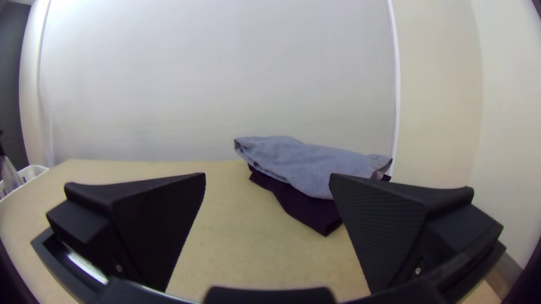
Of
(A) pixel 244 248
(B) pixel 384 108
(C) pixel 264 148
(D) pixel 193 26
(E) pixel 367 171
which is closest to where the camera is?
(A) pixel 244 248

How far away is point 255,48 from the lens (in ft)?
1.934

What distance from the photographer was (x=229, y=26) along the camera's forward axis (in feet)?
1.859

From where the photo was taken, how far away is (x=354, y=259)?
186mm

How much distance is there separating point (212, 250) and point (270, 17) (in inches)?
25.57

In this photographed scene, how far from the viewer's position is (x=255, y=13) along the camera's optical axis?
0.563 meters

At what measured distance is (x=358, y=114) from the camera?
65.6 cm

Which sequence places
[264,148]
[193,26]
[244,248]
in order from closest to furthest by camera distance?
[244,248], [264,148], [193,26]

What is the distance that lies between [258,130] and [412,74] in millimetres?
608

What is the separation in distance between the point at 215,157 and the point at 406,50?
81.0 cm

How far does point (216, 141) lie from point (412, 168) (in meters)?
0.746

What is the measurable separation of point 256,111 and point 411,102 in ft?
1.899

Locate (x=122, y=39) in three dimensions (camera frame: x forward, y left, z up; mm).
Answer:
(532, 585, 356)

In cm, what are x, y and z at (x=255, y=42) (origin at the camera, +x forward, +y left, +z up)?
(58.5, 5.0, 28.2)

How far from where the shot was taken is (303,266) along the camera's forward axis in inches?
7.56

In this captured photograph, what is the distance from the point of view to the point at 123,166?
1.640 ft

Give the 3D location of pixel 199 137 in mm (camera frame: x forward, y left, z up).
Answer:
(634, 244, -27)

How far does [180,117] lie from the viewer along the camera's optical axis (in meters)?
0.617

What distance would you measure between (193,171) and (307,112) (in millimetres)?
408

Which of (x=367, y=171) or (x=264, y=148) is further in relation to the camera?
(x=264, y=148)

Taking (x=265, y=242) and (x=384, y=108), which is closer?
(x=265, y=242)

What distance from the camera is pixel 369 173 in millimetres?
265

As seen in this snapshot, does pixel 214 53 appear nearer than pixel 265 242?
No
